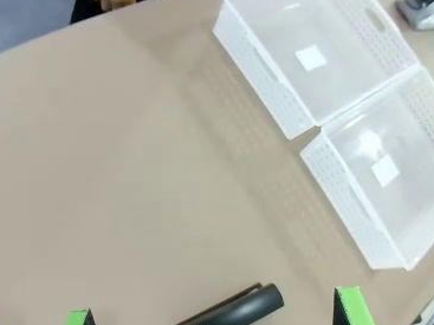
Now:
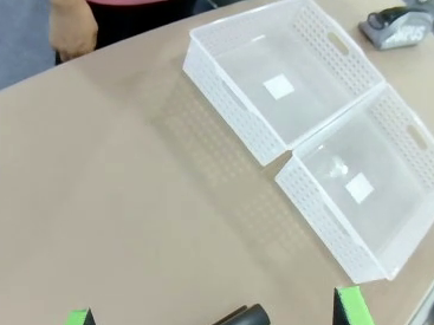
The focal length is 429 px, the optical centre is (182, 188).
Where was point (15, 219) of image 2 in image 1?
[31, 178]
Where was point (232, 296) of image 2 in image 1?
[247, 272]
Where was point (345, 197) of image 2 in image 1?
[370, 180]
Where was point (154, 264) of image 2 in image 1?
[170, 233]
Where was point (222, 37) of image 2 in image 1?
[257, 2]
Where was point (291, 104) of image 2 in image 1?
[322, 78]
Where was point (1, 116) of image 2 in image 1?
[22, 71]
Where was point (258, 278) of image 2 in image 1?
[275, 255]
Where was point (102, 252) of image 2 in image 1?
[118, 218]
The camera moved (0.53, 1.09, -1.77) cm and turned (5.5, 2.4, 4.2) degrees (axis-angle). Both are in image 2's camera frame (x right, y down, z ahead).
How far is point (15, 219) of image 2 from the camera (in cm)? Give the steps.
In image 1: (31, 178)
Lens distortion: too large to triangulate
Depth by eye ≈ 46.5 cm
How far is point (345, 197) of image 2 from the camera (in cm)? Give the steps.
In image 1: (370, 180)
Lens distortion: too large to triangulate
Depth by eye ≈ 62.5 cm
